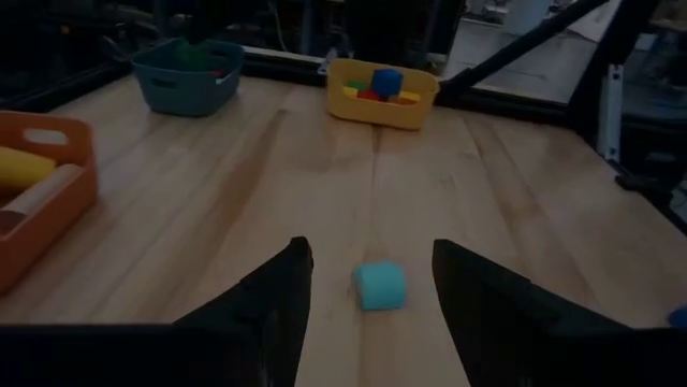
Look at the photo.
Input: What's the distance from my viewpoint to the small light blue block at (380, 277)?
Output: ~237 mm
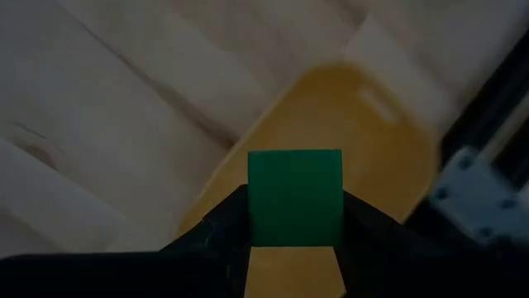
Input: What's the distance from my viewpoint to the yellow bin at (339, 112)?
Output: ~197 mm
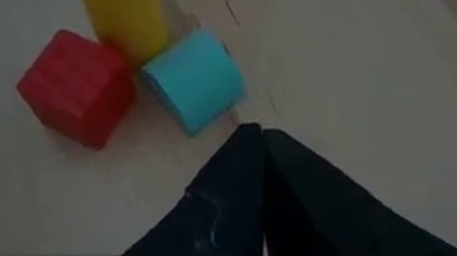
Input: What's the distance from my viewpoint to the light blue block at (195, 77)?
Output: ~208 mm
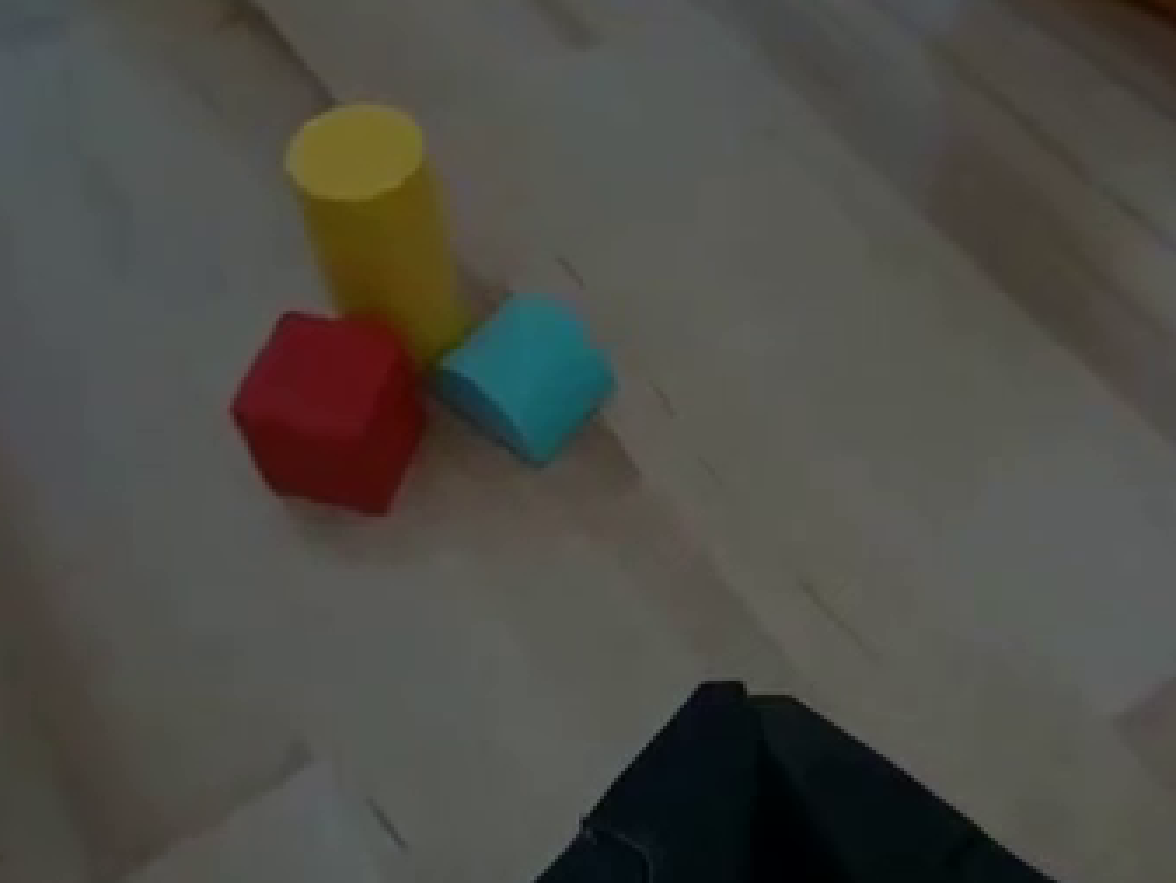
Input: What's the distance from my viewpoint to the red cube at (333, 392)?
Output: ~241 mm
